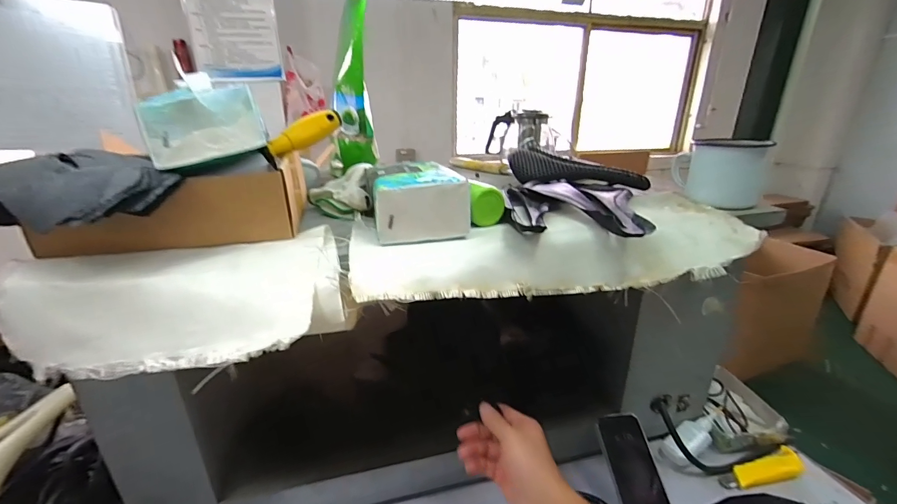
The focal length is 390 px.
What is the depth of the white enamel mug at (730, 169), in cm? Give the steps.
Opposite edges: (671, 169), (769, 169)
Actual span: about 14.9 cm
Span in the image = 769 - 671 = 98 px
Distance from the camera = focal length * actual span / span in the image = 390 * 14.9 / 98 = 59.3 cm
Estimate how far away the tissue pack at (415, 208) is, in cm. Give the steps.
Opposite edges: (372, 199), (470, 199)
Actual span: about 11.6 cm
Span in the image = 470 - 372 = 98 px
Distance from the camera = focal length * actual span / span in the image = 390 * 11.6 / 98 = 46.2 cm
